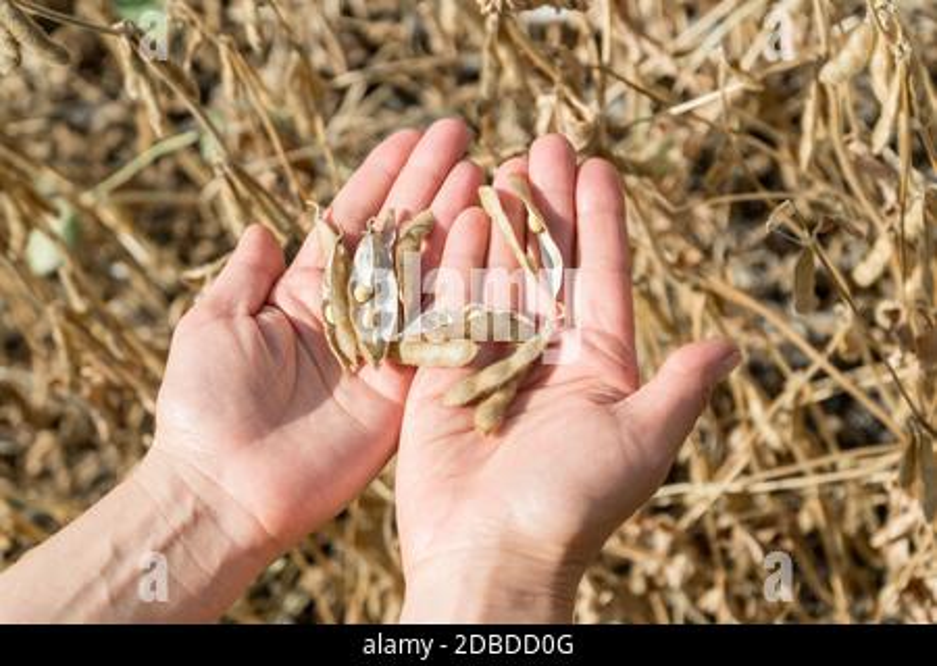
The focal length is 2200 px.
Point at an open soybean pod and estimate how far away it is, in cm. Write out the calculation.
Pixel: (336, 296)
Edge pixels: (323, 219), (346, 369)
Apparent size = sqrt((346 - 323)^2 + (369 - 219)^2) = 152 px
True size: about 5.4 cm
Distance = focal length * true size / apparent size = 2200 * 5.4 / 152 = 78.2 cm
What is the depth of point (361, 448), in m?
0.775
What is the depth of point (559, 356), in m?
0.764
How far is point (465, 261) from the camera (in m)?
0.792
